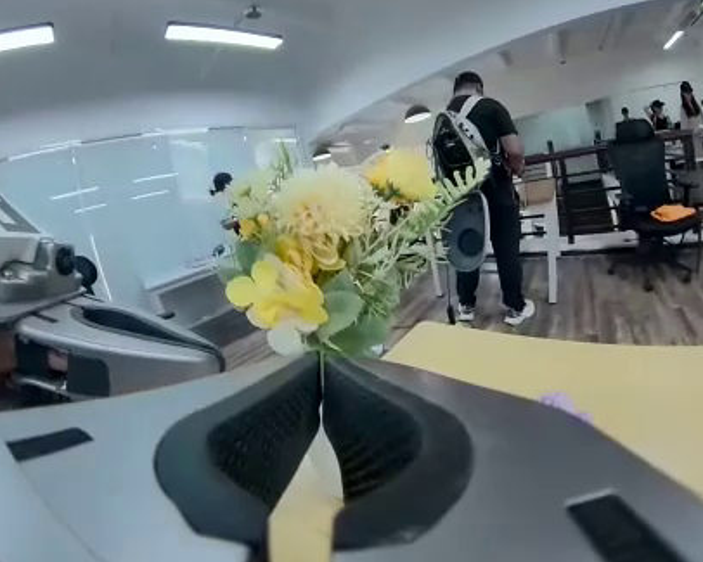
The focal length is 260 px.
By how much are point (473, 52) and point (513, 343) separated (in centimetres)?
321.6

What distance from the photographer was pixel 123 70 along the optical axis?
1.901 m

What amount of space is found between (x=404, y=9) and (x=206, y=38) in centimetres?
247.8

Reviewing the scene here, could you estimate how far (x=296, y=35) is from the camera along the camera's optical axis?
281.5 centimetres

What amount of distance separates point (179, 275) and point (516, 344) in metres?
2.460

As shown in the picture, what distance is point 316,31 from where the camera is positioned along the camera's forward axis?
112.59 inches

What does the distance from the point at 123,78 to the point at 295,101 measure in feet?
8.935

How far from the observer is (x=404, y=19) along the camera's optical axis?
2303 millimetres

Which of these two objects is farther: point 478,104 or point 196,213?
point 196,213

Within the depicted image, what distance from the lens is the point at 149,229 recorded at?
2.578 metres

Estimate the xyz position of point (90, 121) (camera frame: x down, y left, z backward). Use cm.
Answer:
(-172.7, 307.5, -183.8)

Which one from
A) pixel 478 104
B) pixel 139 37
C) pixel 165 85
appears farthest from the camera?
pixel 165 85

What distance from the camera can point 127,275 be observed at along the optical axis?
8.083 ft

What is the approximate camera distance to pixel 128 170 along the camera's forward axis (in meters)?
2.290

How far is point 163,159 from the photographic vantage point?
255.2cm

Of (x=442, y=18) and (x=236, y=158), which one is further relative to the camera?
(x=236, y=158)

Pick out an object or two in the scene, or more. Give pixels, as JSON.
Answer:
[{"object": "small purple flower", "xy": [558, 405]}]

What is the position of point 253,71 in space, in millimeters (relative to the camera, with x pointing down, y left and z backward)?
(-3277, 1516, -3134)
